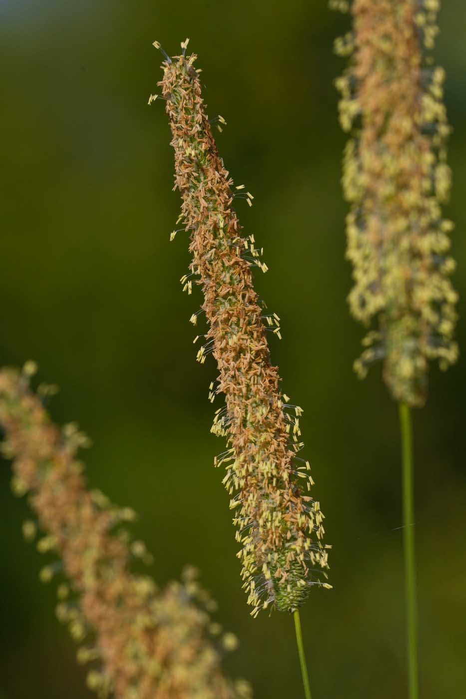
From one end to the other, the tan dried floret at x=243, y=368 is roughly 8 cm.
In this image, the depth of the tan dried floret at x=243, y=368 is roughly 17 cm.
